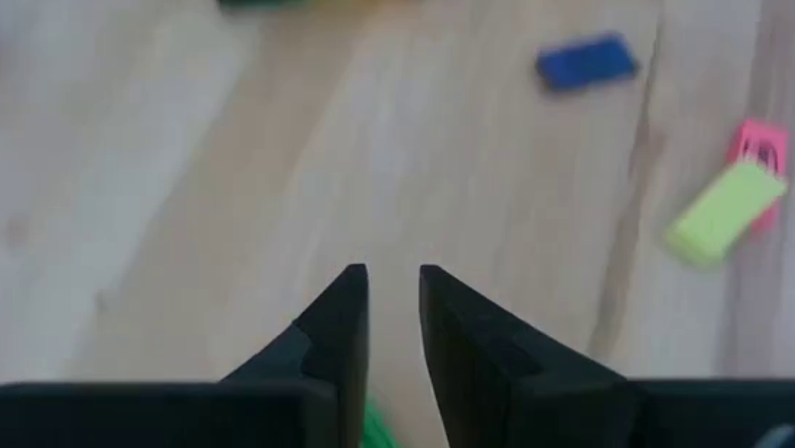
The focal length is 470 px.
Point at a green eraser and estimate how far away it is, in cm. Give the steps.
Location: (746, 189)
Edges: (682, 256), (764, 170)
Apparent span = √((764 − 682)² + (256 − 170)²) = 119 px
Real span ≈ 4.8 cm
Distance from the camera = focal length × real span ÷ apparent span = 470 × 4.8 ÷ 119 = 19.0 cm
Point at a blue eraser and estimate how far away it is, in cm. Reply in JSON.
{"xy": [591, 61], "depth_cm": 22.2}
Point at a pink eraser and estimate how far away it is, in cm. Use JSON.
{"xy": [759, 144], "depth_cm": 20.6}
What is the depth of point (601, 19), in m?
0.237
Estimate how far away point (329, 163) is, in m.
0.208
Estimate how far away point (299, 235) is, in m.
0.196
